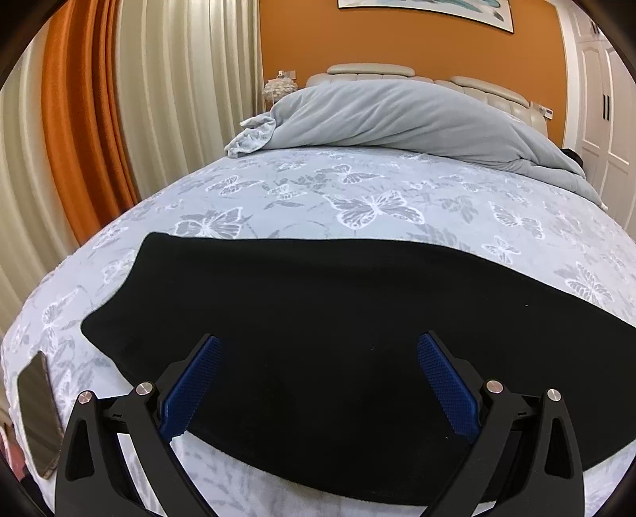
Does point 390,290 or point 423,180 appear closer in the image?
point 390,290

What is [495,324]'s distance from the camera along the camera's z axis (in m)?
0.165

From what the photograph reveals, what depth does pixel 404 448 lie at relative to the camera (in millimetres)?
108

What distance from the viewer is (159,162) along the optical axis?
3.493 feet

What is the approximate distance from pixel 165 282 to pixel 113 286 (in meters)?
0.119

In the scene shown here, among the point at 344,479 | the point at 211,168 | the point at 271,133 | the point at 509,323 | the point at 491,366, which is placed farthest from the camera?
the point at 271,133

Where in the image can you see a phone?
(38,414)

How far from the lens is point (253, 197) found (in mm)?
425

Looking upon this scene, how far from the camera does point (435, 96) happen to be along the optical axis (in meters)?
0.596

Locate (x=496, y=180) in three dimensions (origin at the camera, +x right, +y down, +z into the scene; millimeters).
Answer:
(510, -252, 544)

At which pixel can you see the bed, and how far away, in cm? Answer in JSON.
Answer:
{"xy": [397, 191], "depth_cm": 43.0}

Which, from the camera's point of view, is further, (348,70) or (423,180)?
(348,70)

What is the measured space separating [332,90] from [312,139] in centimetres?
19.9

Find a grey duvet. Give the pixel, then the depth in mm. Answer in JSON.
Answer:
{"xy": [397, 115], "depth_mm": 649}

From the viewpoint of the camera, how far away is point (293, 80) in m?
1.649

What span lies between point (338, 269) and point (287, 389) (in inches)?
4.41

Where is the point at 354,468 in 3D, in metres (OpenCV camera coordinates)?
(0.020, 0.111, 0.102)

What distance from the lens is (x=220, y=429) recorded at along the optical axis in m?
0.122

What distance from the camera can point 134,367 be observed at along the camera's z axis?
0.481 feet

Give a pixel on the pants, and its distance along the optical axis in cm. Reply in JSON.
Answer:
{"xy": [357, 338], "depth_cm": 16.9}

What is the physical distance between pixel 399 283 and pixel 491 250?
182 mm
